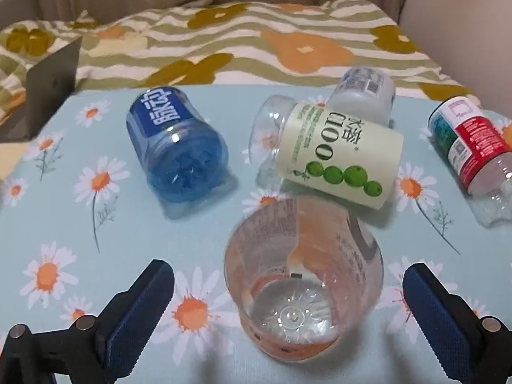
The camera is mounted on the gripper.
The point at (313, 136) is 56 mm above the tabletop.
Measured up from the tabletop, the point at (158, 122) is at 60 mm.
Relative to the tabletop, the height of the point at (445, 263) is 0 mm.
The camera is 179 mm above the tabletop.
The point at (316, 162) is 43 mm above the tabletop.
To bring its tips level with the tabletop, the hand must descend 58 mm.
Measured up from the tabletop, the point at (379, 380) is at 0 mm.
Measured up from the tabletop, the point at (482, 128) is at 58 mm.
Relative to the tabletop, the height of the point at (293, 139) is 52 mm.
